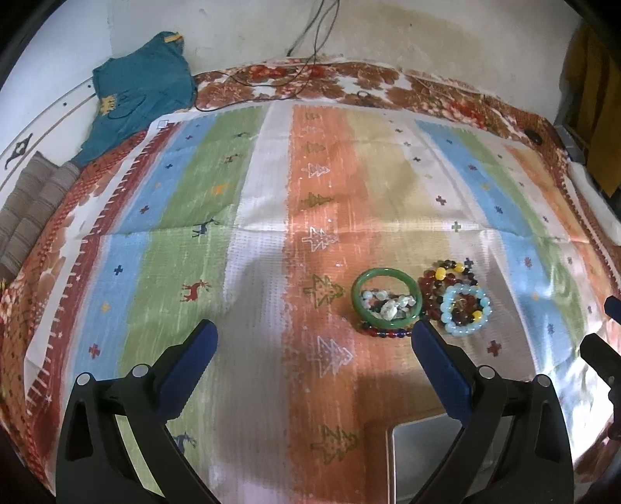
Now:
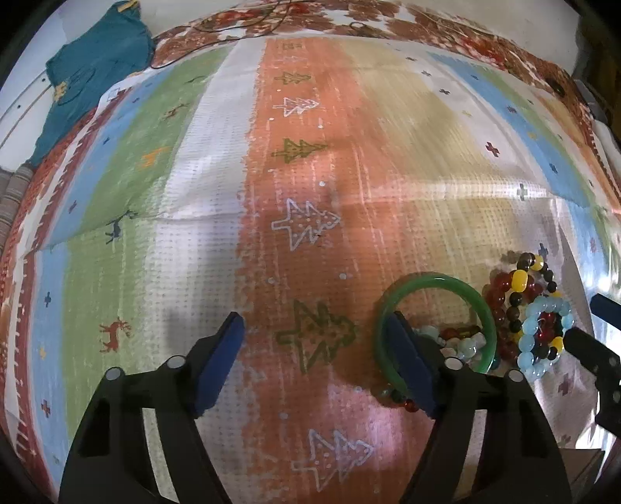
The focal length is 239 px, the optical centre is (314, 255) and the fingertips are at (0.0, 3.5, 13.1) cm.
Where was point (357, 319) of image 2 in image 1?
[344, 286]
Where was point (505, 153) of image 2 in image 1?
[451, 202]
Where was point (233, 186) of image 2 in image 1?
[281, 216]
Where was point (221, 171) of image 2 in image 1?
[272, 207]
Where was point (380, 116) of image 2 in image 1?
[367, 180]
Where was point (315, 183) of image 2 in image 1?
[326, 219]
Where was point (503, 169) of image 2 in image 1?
[444, 213]
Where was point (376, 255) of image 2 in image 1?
[356, 257]
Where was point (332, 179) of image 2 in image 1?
[335, 218]
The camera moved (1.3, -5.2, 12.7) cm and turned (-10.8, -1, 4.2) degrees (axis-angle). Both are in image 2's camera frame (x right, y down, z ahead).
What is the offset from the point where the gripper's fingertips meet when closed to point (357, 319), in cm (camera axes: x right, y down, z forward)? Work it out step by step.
Match in image 1: (344, 286)
Lens distortion: small
With the camera's turn undone = (344, 286) rotated by (10.8, 1, -4.2) degrees = (349, 238)
Disparity in y = 238 − 319 = -81 px
Pixels from centre = 238 − 255 = -17 px
Depth = (focal length × move down − pixels from centre × move ahead) / disparity = (239 × (-5.2) − (-17) × 12.7) / (-81) = (-1242.8 − (-215.9)) / (-81) = -1026.9 / (-81) = 12.7 cm
Right of the camera = (x − centre x) × depth / focal length = (357 − 314) × 12.7 / 239 = 2.3 cm
Down from the camera = (y − centre y) × depth / focal length = (319 − 255) × 12.7 / 239 = 3.4 cm
From the fingertips = (right, down, depth) − fingertips = (2.3, 3.4, 12.7) − (0.0, 3.5, 13.1) = (2.3, -0.1, -0.4) cm
Would closing now pinch that exact spot? maybe
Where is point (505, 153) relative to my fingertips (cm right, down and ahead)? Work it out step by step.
Match in image 1: (451, 202)
Lens distortion: too large to triangulate
Estimated depth ≈ 17.2 cm
Right of the camera ≈ 19.9 cm
Down from the camera ≈ -10.7 cm
From the fingertips = (right, down, depth) − fingertips = (19.9, -10.7, 17.2) − (0.0, 3.5, 13.1) = (19.9, -14.2, 4.1) cm
Would closing now pinch that exact spot? no
